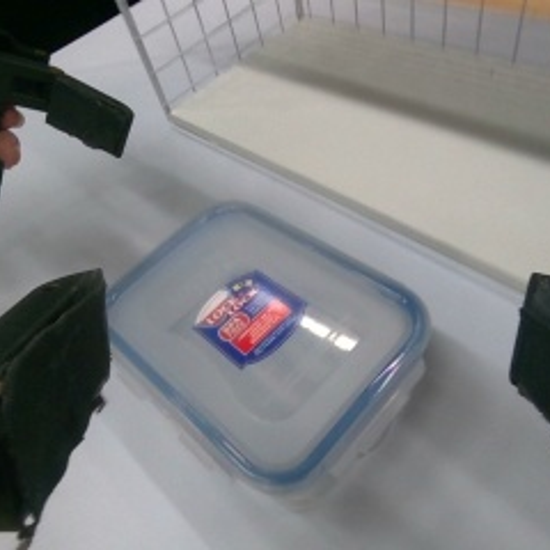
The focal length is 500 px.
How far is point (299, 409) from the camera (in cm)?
16.8
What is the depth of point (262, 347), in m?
0.185
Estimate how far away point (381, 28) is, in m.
0.383
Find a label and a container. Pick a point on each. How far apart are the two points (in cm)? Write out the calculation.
Label: at (248, 317), depth ≈ 19.4 cm
Container: at (269, 338), depth ≈ 18.6 cm
Gap across the image ≈ 1.1 cm
Depth gap = 19.4 − 18.6 = 0.8 cm
Distance = √(gap across the image² + depth gap²) = √(1.1² + 0.8²) = 1.4 cm
